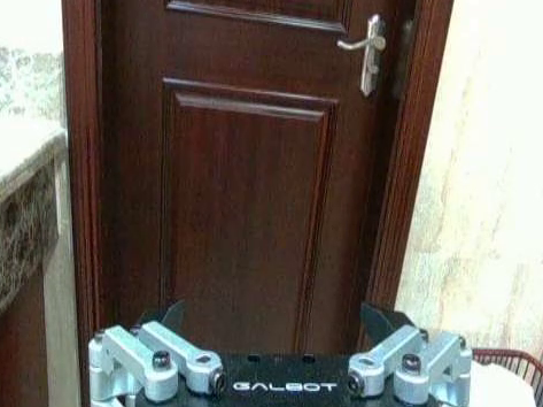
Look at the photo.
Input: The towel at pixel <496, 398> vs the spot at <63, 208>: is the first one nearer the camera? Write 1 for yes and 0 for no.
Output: 0
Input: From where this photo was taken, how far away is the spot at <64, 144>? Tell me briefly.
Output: Looks like 76.8 cm.
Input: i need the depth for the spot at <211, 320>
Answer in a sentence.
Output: That's 106.7 cm.
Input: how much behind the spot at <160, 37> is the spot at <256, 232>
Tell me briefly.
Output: About 16.6 cm.
